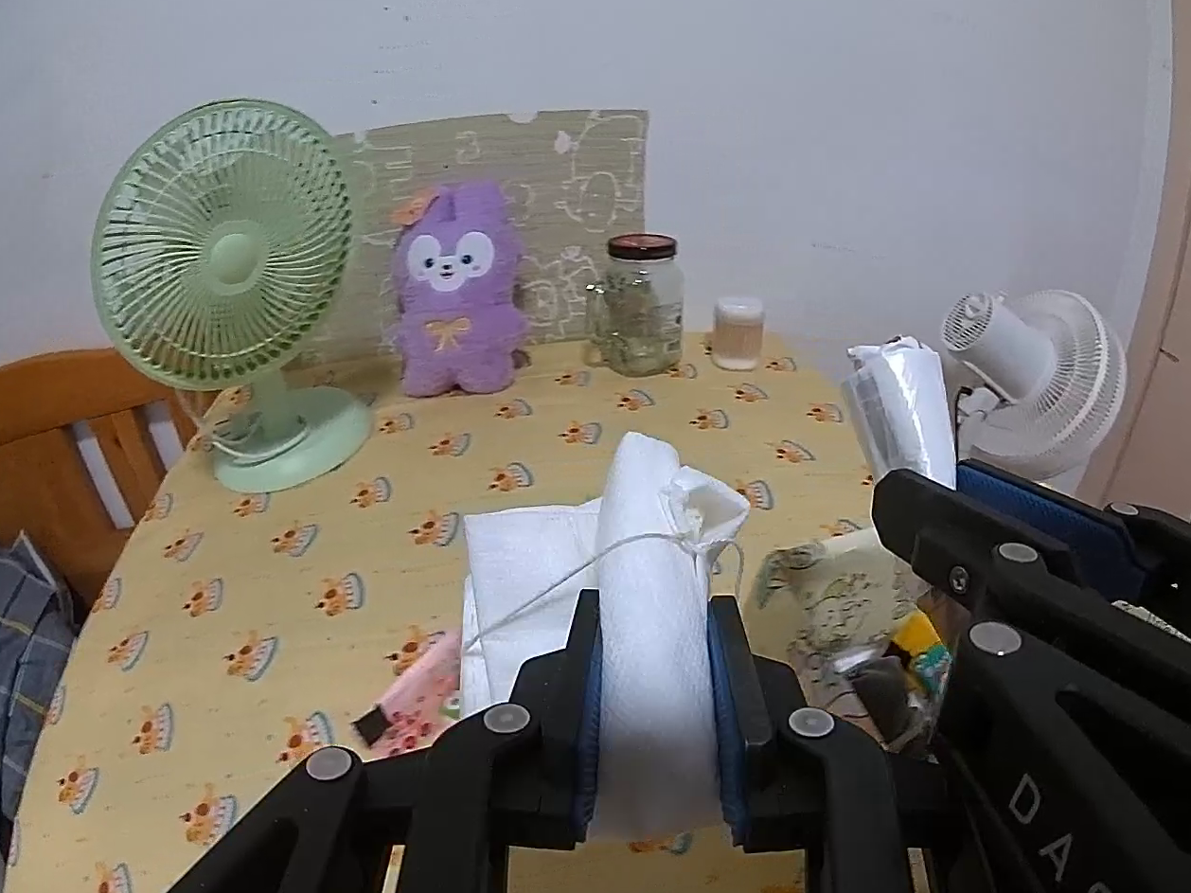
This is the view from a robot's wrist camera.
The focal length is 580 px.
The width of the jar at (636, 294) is 101 millimetres.
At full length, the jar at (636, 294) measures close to 149 millimetres.
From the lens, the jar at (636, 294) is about 572 millimetres away.
